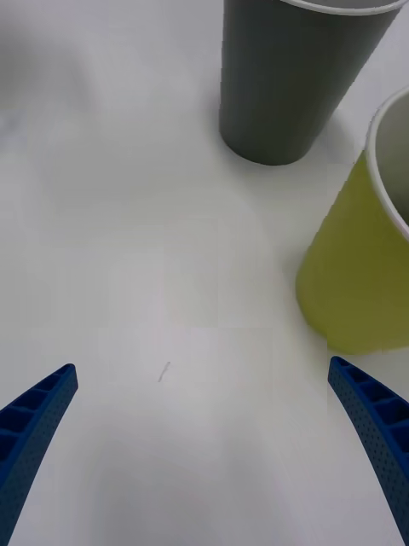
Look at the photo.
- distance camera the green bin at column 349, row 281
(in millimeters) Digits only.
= 295
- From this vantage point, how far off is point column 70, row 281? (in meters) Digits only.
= 0.395
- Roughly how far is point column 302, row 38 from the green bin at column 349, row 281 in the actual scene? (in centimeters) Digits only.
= 23.9
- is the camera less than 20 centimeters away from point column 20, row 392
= no
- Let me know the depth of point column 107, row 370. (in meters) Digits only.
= 0.361
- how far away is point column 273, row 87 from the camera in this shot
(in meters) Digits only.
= 0.383
